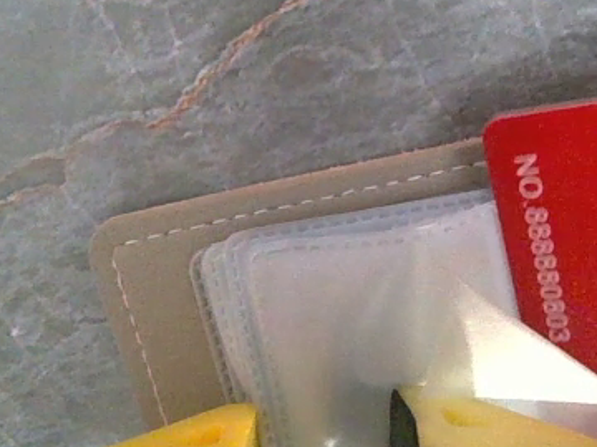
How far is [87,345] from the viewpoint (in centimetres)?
10.0

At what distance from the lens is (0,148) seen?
0.089 m

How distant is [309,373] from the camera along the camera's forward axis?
0.095 metres

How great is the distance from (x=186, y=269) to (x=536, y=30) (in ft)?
0.192

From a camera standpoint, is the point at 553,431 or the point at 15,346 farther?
the point at 15,346

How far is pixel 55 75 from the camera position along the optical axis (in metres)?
0.085

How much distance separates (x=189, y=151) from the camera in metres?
0.089

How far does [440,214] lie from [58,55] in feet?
0.178

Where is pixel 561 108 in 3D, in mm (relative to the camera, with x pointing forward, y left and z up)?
(74, -31, 13)

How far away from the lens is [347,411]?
0.095m

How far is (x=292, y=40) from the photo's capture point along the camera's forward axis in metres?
0.084

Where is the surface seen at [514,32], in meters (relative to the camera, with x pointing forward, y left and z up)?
(0.083, -0.029, 0.025)

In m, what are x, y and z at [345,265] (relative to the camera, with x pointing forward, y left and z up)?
(0.090, -0.007, -0.006)

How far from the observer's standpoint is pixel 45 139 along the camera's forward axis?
0.088m

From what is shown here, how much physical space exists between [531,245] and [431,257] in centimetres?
1.3

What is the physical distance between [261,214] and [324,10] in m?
0.029

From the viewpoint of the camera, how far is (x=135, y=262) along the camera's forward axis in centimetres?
9.5

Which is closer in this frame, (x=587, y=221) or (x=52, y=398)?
(x=587, y=221)

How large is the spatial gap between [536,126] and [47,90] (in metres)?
0.062

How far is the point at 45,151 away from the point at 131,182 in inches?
0.48
